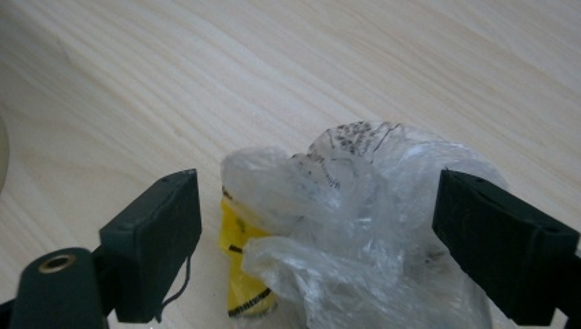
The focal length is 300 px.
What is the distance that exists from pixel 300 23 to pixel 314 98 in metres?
0.06

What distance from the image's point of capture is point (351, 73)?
18.3cm

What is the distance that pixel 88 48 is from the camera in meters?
0.17

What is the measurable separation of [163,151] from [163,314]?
78 millimetres

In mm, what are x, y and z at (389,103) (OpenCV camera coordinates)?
(59, -36, 177)

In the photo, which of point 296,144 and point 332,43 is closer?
point 296,144

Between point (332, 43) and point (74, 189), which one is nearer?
point (74, 189)

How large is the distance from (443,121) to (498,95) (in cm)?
4.5

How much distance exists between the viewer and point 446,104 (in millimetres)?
180

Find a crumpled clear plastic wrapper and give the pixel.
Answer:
(369, 226)

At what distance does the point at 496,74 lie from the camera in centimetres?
19.2

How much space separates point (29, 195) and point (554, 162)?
0.921ft

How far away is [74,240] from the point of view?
13.7 centimetres

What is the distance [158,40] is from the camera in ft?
0.59

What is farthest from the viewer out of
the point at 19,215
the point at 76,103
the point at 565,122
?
the point at 565,122

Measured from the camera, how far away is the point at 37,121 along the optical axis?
0.512 feet

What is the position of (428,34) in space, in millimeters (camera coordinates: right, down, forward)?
(93, -87, 199)

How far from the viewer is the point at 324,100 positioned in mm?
174
